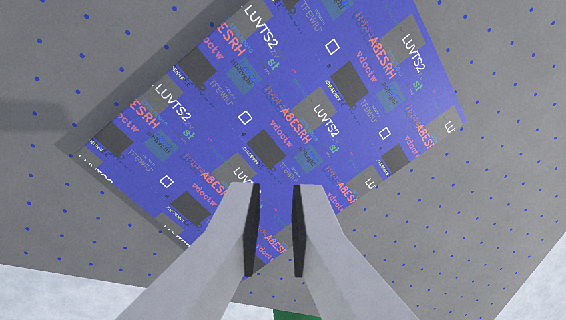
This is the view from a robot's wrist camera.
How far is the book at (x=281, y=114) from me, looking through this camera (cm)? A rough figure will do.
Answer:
16
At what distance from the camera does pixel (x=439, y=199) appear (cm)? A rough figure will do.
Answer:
21
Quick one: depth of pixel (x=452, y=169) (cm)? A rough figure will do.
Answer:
20
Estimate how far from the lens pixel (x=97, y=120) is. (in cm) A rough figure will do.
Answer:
16
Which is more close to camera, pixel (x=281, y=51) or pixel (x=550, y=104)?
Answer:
pixel (x=281, y=51)
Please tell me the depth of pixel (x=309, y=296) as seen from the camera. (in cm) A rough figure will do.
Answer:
23
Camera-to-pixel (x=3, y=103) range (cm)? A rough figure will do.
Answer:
15
